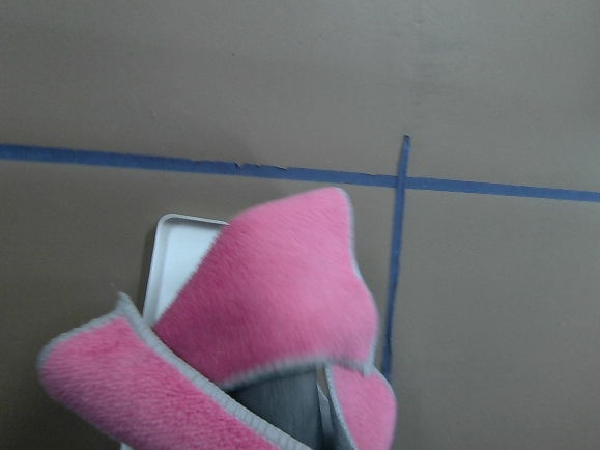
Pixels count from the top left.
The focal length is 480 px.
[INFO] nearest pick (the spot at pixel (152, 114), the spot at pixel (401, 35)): The spot at pixel (152, 114).
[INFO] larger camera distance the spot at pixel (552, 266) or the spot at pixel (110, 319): The spot at pixel (552, 266).
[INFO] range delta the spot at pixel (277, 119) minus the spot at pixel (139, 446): 17 centimetres.
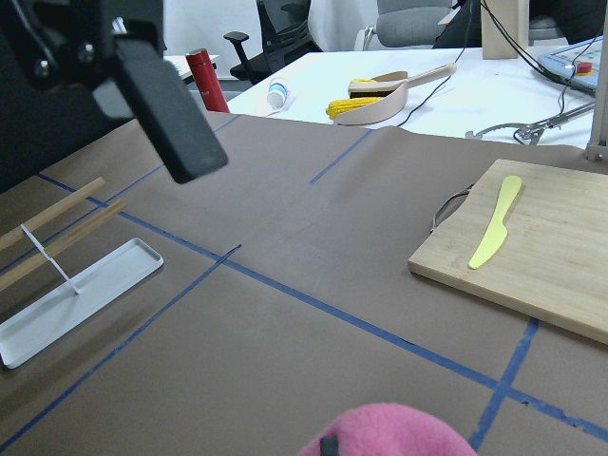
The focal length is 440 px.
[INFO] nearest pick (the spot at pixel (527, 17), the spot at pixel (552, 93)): The spot at pixel (552, 93).
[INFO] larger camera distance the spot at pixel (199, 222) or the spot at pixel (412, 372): The spot at pixel (199, 222).
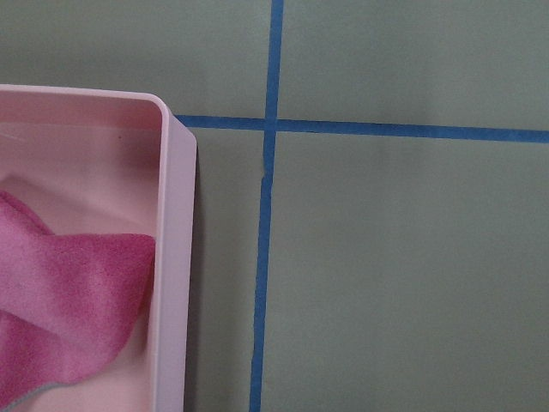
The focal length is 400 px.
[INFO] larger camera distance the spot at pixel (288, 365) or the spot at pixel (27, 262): The spot at pixel (288, 365).
